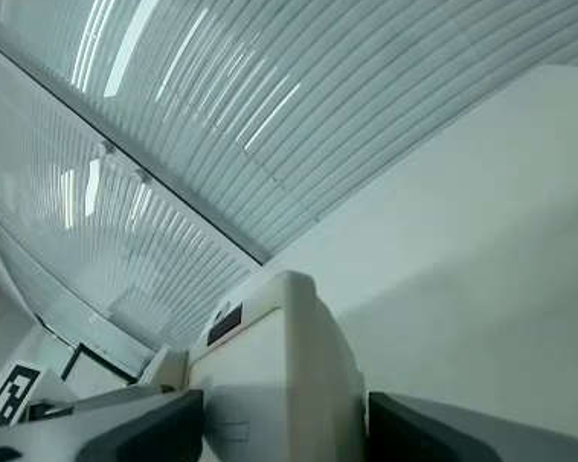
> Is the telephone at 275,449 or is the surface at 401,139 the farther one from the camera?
The surface at 401,139
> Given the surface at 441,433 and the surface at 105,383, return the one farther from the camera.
The surface at 105,383
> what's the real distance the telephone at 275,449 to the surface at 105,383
68.5 inches
